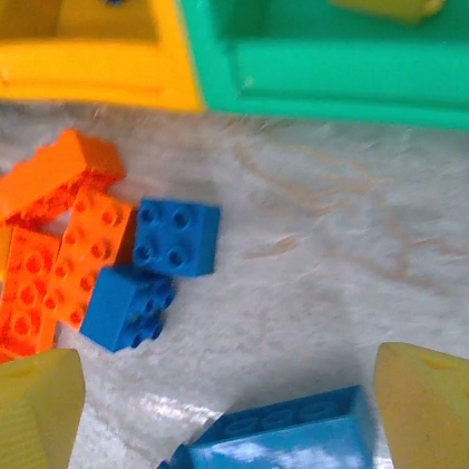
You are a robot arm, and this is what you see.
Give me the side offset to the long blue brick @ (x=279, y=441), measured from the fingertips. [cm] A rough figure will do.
Probably 2 cm to the right.
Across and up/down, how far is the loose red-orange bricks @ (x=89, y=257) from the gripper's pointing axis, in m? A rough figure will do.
Go 0.06 m to the left and 0.04 m down.
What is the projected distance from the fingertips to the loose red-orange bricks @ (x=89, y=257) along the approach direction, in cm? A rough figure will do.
About 10 cm, forward only.
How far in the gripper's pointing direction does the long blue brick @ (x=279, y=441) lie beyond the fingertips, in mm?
32 mm ahead.
